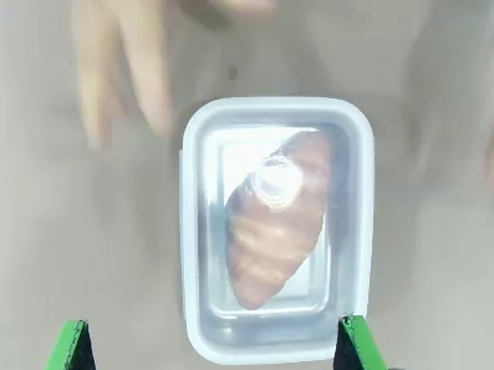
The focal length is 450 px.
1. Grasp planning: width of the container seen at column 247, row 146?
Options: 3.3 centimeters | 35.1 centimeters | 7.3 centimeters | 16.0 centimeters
16.0 centimeters
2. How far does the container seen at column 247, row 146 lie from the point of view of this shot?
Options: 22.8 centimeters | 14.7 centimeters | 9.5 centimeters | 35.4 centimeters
35.4 centimeters
